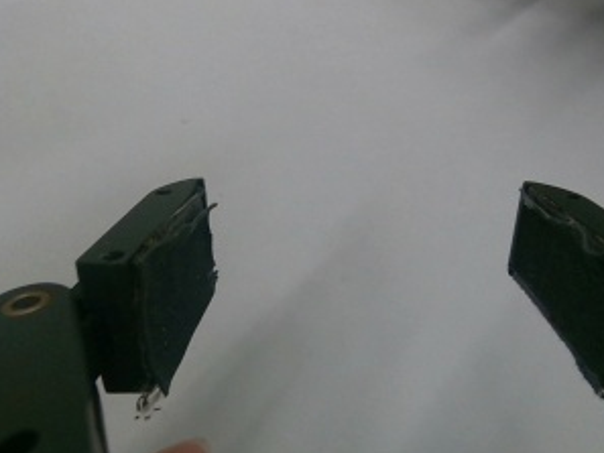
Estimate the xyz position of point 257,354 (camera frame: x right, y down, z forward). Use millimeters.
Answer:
(-13, 39, 138)

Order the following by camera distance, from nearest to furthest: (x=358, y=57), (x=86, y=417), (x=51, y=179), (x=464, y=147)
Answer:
1. (x=86, y=417)
2. (x=51, y=179)
3. (x=464, y=147)
4. (x=358, y=57)

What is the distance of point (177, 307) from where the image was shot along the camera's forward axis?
84 mm

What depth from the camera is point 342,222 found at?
0.167 m

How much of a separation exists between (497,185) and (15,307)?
0.174 m

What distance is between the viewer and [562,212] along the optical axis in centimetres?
8.4

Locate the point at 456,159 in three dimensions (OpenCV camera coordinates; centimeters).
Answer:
(6.9, -3.0, 19.0)

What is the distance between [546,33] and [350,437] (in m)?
0.254

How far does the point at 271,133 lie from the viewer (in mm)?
188

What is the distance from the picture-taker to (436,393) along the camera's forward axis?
0.136 meters

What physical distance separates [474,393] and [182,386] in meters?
0.090

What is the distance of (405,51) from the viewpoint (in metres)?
0.228

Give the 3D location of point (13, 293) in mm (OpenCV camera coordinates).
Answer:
(-46, 11, 75)

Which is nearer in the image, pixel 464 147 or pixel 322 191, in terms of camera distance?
pixel 322 191

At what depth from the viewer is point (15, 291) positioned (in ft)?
0.246

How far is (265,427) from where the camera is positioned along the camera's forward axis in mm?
127

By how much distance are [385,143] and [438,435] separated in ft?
0.383

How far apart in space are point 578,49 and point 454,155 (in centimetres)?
13.3

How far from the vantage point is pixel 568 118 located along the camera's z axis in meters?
0.212

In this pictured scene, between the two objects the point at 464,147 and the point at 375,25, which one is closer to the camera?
the point at 464,147

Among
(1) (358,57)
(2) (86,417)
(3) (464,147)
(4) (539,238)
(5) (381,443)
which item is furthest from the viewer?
(1) (358,57)

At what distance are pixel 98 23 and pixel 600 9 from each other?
0.999 ft

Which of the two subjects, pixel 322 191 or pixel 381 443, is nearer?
pixel 381 443
